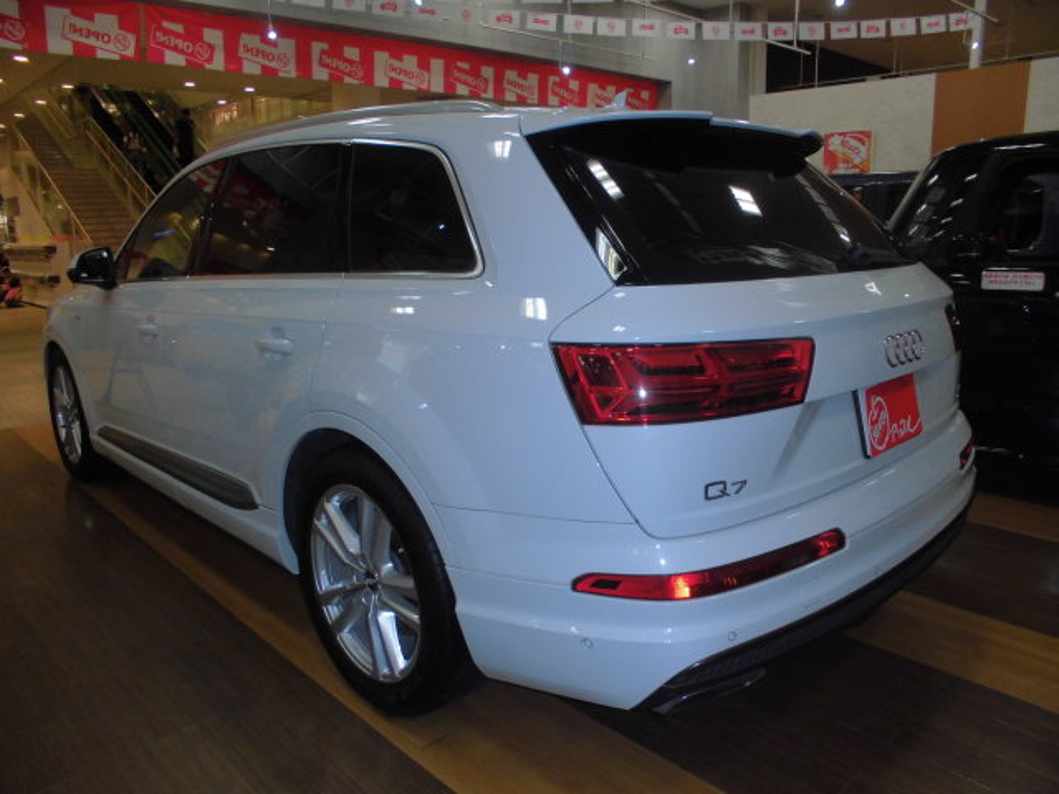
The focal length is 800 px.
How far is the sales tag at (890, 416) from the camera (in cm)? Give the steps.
Edges: (882, 382), (896, 447)
Physical size ≈ 16.7 cm
Size in the image = √((896 − 882)² + (447 − 382)²) = 66 px
Distance from the camera = focal length × physical size ÷ size in the image = 800 × 16.7 ÷ 66 = 202.4 cm
